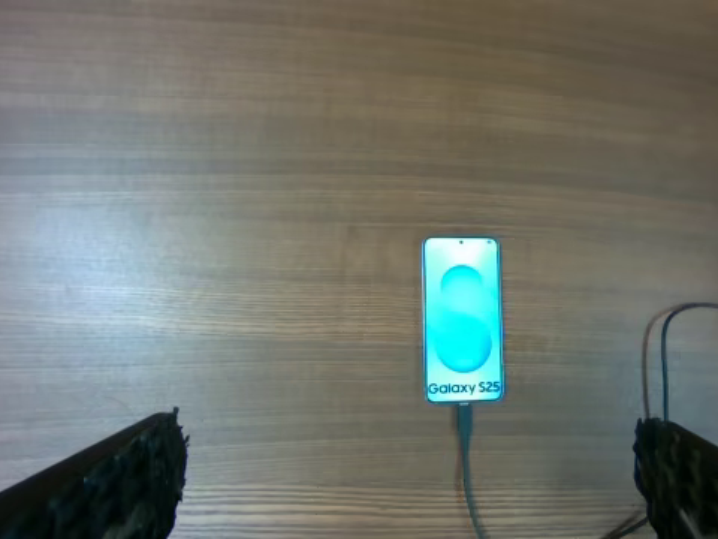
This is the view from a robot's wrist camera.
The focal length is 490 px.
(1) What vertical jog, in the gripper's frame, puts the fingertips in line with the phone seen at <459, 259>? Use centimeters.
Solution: Down: 11.1 cm
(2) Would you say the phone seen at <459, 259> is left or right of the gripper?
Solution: Right
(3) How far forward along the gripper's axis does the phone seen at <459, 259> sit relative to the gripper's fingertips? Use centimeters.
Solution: Around 32.5 cm
